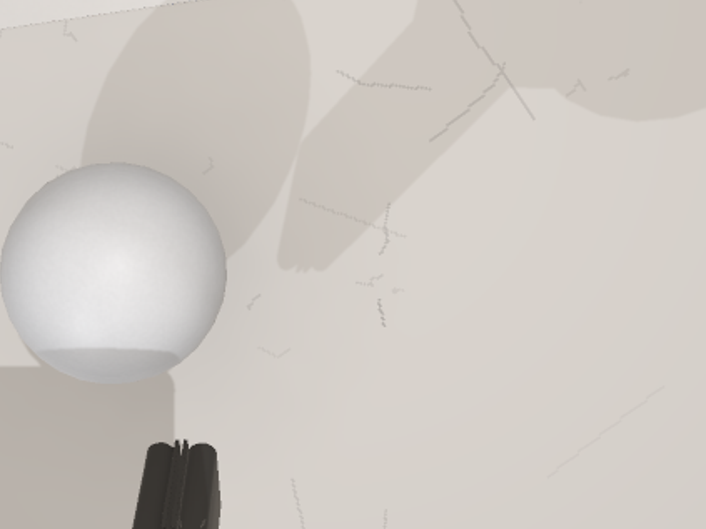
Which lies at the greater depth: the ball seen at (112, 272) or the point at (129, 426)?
the point at (129, 426)
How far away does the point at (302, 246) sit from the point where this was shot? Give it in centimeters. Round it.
17 centimeters
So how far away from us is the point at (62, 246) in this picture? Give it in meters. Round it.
0.13 meters
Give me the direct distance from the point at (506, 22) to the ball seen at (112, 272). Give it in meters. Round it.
0.09 meters
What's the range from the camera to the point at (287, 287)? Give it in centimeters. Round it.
17 centimeters
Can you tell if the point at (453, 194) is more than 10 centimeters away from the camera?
yes
